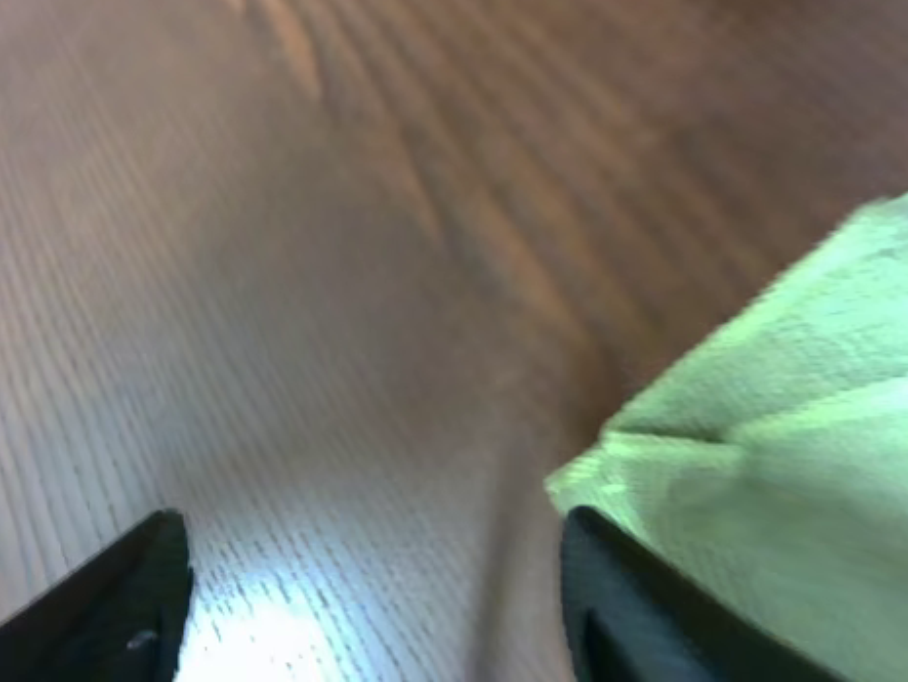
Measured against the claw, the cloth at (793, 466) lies right.
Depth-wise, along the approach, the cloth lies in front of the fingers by 0.9 inches.
